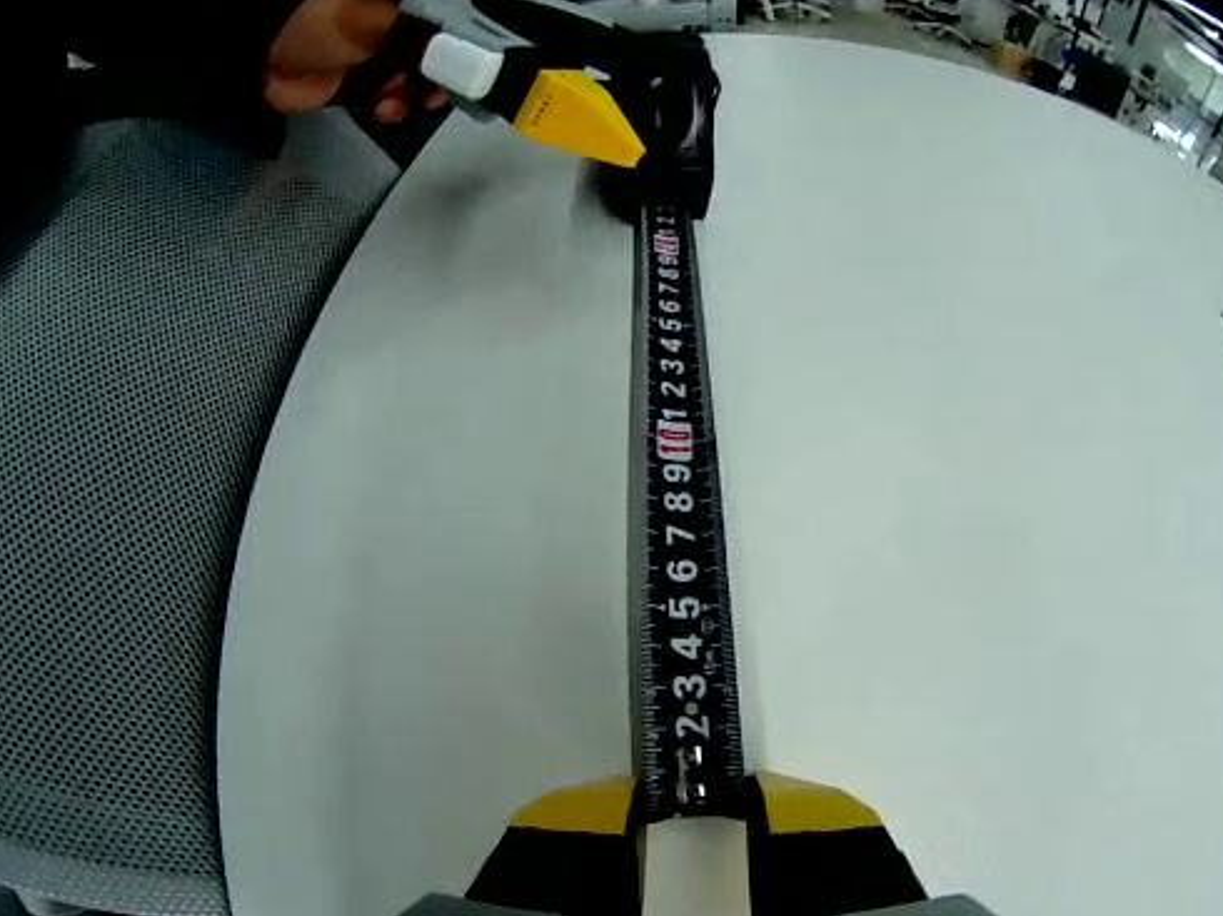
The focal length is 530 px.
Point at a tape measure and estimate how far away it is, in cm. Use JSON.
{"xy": [687, 680], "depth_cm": 12.4}
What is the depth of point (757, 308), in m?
0.190
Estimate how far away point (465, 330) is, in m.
0.194
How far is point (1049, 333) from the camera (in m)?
0.187
